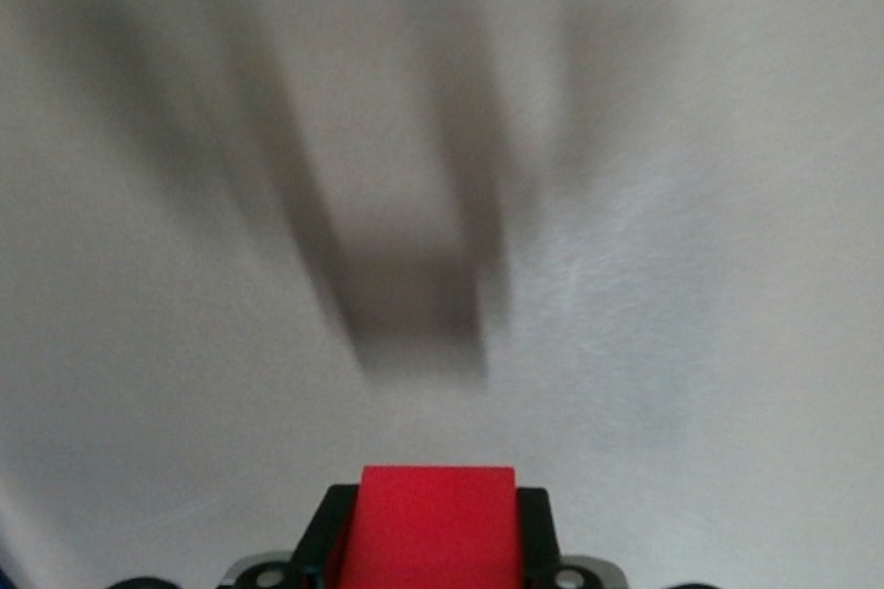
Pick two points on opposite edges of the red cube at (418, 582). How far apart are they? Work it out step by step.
True span ≈ 3.4 cm
Edge pixels: (339, 582), (521, 582)
Apparent span = 521 − 339 = 182 px
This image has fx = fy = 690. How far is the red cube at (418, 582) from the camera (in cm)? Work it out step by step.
Depth = focal length × true span ÷ apparent span = 690 × 3.4 ÷ 182 = 12.9 cm
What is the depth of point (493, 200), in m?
0.164
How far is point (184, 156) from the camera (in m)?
0.160
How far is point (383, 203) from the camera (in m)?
0.163
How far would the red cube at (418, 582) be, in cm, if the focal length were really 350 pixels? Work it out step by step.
Depth = focal length × true span ÷ apparent span = 350 × 3.4 ÷ 182 = 6.5 cm
